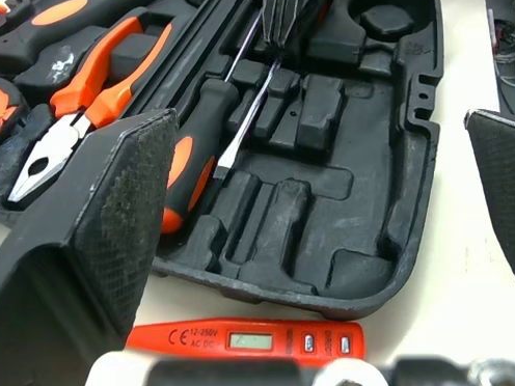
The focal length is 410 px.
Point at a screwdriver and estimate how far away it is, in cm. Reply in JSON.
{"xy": [195, 149], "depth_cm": 20.3}
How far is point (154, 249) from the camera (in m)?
0.08
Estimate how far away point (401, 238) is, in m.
0.18
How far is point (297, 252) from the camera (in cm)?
19.2
